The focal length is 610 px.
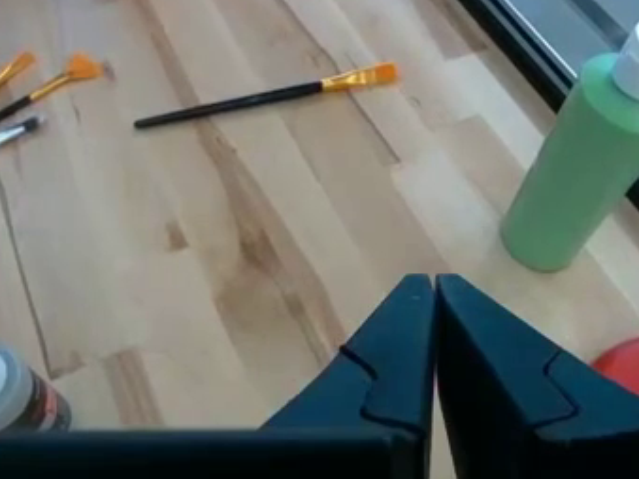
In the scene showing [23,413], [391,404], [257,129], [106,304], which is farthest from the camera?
[257,129]

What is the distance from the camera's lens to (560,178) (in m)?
0.30

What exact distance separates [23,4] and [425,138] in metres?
0.31

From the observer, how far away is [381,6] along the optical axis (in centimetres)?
47.8

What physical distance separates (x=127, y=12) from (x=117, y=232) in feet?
0.62

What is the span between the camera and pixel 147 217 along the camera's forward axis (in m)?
0.38

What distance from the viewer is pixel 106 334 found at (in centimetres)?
34.1

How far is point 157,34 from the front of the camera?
454 mm

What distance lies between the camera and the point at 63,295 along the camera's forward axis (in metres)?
0.35

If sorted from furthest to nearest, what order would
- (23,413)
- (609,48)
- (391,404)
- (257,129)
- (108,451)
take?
1. (609,48)
2. (257,129)
3. (23,413)
4. (391,404)
5. (108,451)

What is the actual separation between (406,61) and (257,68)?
0.11 metres

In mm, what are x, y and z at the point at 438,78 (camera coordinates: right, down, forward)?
(88, -119, 442)

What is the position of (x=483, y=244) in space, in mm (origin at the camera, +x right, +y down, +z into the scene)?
(102, 3, 373)

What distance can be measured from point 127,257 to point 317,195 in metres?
0.12

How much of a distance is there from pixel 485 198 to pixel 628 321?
114 mm

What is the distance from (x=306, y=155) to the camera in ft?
1.32

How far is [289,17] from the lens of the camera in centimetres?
46.8

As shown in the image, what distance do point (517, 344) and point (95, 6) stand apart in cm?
47.2

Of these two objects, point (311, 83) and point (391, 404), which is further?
point (311, 83)

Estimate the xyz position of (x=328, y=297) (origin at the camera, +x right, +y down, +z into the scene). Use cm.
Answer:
(0.6, 3.2, 35.4)

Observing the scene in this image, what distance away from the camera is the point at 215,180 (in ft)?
1.28

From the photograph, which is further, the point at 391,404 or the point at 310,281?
the point at 310,281

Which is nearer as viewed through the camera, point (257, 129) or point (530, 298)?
point (530, 298)
